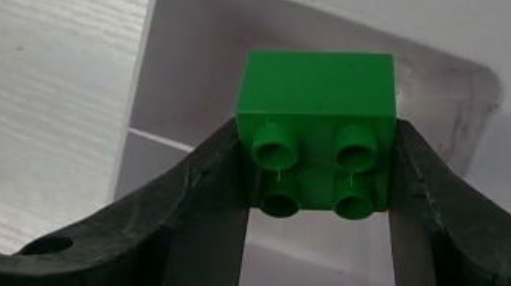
Give your best guess for how wide the green lego is. (Unit: metres)
0.033 meters
please estimate depth for the green lego
(Unit: metres)
0.131 meters
